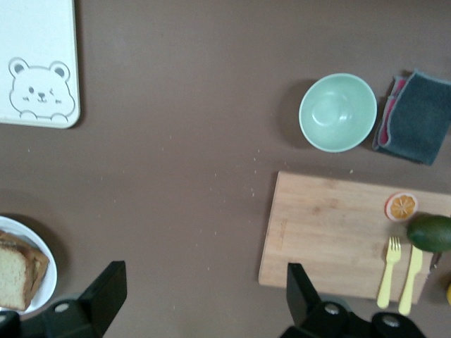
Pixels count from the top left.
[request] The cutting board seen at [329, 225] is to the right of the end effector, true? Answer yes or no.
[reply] yes
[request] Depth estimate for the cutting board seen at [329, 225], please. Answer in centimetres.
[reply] 50.9
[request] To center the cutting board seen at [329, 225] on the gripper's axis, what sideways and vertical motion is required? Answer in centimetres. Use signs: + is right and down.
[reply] (20.5, 8.4)
